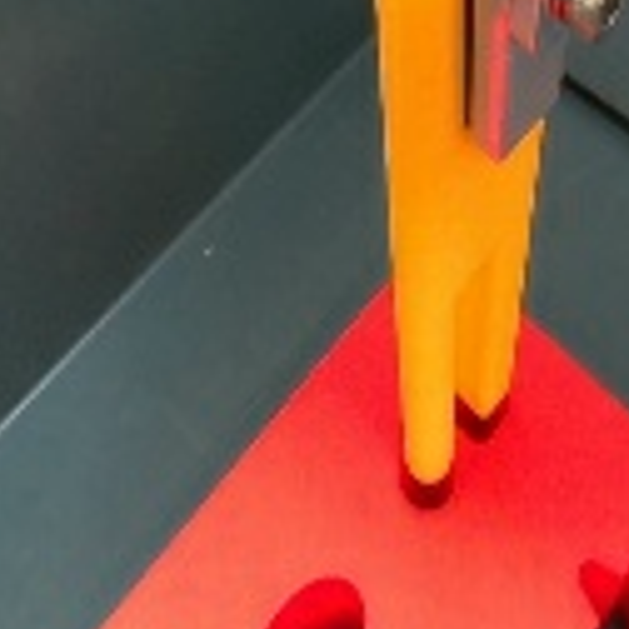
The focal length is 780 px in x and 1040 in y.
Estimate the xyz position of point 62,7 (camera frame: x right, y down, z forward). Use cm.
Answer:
(-9.0, -8.4, 29.0)

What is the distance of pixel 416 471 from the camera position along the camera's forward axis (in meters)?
0.23

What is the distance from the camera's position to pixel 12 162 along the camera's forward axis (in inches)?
11.72

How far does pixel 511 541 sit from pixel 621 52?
20.4cm

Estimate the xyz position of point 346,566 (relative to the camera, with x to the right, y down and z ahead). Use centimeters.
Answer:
(1.0, 5.6, 23.6)

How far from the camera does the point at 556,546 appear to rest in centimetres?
23.1

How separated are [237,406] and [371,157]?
0.364ft

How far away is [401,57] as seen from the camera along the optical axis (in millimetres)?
128

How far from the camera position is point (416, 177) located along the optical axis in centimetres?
14.8

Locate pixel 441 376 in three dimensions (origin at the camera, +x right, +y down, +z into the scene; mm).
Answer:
(33, 12, 198)

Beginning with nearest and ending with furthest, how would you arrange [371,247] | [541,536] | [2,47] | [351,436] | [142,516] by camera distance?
1. [541,536]
2. [351,436]
3. [2,47]
4. [142,516]
5. [371,247]

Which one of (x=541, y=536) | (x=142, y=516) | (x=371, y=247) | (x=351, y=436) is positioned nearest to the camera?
(x=541, y=536)

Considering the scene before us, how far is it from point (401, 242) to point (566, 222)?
20.0 cm

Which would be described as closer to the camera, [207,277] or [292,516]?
[292,516]

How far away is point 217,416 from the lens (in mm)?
318

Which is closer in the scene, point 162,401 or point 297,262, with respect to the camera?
point 162,401

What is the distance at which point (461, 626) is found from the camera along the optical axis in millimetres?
225

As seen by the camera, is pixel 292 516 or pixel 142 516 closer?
pixel 292 516

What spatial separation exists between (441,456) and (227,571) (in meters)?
0.07

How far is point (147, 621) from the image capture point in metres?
0.24

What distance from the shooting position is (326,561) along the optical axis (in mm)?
238

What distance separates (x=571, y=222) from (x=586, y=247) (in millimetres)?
12

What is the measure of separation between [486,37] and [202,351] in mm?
227
